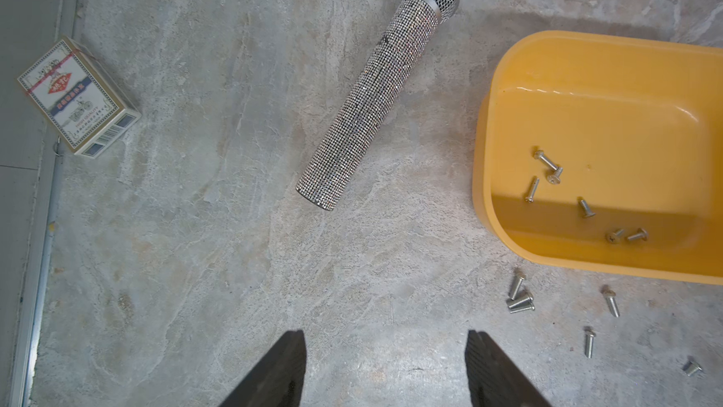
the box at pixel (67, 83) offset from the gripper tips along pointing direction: 0.197m
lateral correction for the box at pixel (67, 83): Left
